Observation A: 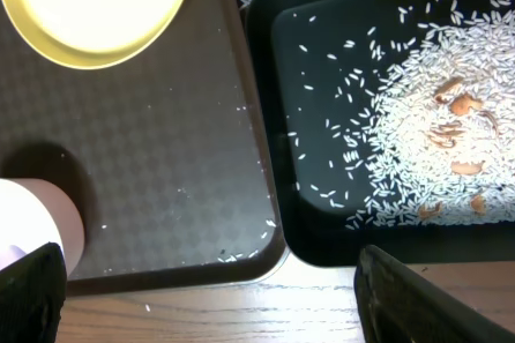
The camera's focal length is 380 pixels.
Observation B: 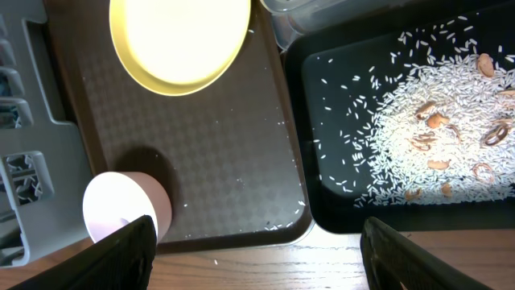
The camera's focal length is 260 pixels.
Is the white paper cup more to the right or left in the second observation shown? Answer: left
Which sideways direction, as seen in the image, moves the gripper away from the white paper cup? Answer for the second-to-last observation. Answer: right
